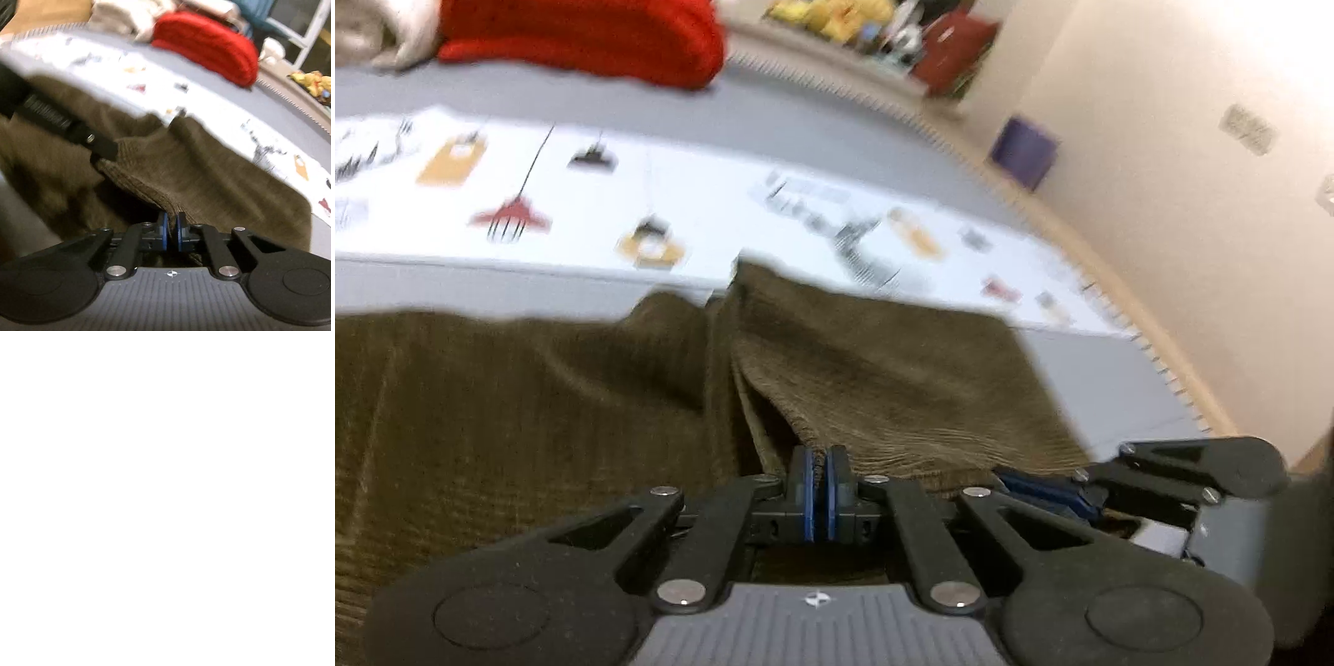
From the camera's point of view, how much farther is pixel (327, 108) than pixel (109, 46)? 30.1 cm
Which is farther out, pixel (327, 109) or pixel (209, 84)? pixel (327, 109)
Out of pixel (47, 45) and pixel (330, 130), which is closer in? pixel (47, 45)
What depth does the camera see pixel (202, 56) at? 88.0 cm
